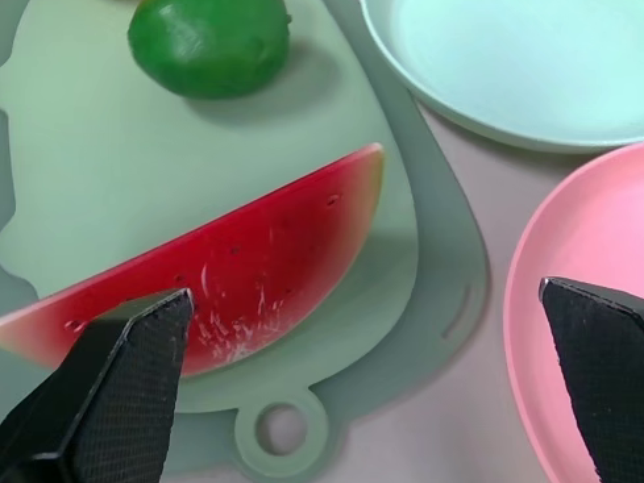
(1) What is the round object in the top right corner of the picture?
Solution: A pale mint-green plate or dish
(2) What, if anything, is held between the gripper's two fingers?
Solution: Nothing
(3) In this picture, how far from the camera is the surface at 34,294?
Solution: Around 0.212 m.
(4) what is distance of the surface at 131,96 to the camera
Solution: Looks like 0.255 m.
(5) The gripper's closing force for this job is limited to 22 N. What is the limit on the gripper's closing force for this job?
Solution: 22 N
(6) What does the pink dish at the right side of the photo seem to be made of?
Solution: It seems to be made of plastic.
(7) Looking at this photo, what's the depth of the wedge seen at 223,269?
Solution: 0.157 m from the camera.
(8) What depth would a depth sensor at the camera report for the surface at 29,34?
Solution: 0.276 m, roughly.
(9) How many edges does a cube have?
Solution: Twelve
